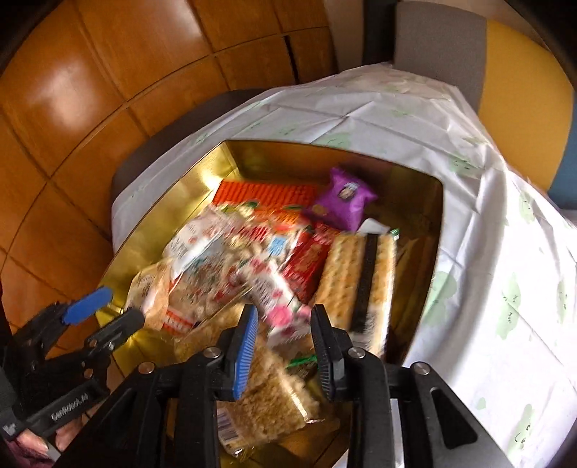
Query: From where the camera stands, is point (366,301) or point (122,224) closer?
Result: point (366,301)
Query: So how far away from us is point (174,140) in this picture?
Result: 495 millimetres
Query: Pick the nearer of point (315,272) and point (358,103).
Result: point (315,272)
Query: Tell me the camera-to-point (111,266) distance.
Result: 200 millimetres
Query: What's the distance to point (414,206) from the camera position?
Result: 187 millimetres
